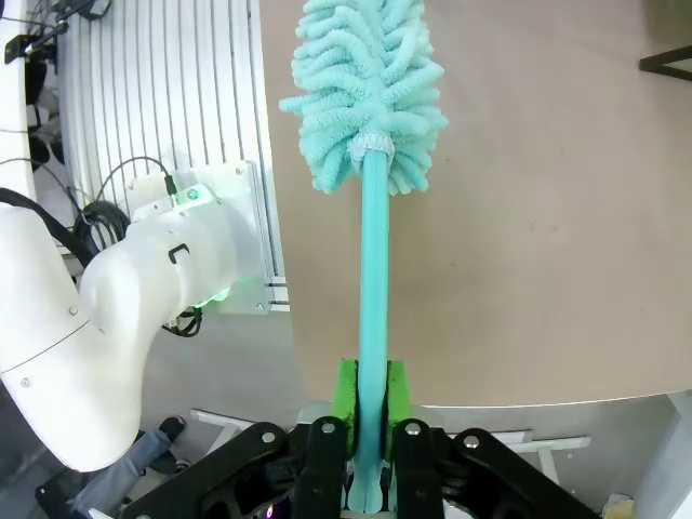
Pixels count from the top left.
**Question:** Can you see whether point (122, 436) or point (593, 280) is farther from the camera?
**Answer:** point (593, 280)

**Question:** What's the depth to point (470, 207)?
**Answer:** 363 mm

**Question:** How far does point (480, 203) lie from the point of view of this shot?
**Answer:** 359 mm

